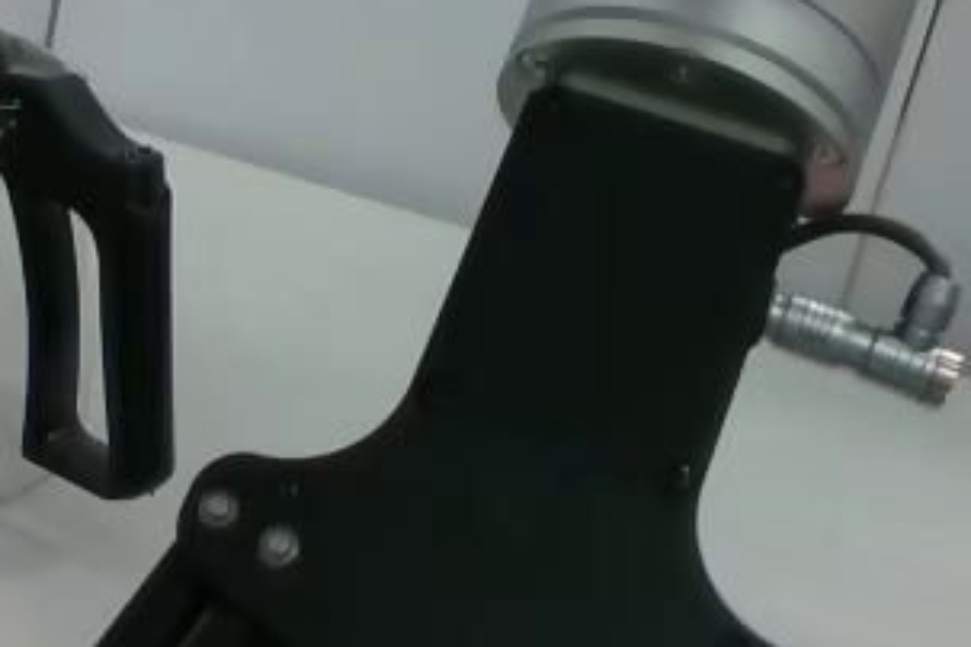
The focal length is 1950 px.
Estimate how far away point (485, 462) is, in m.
0.258
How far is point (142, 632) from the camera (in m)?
0.258
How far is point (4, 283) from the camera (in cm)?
67.5
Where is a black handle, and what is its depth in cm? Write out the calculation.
Location: (68, 161)
Edges: (50, 56), (126, 494)
Apparent span = √((126 - 50)² + (494 - 56)²) = 445 px
Physical span ≈ 11.4 cm
Depth = focal length · physical span / apparent span = 1950 · 11.4 / 445 = 50.0 cm
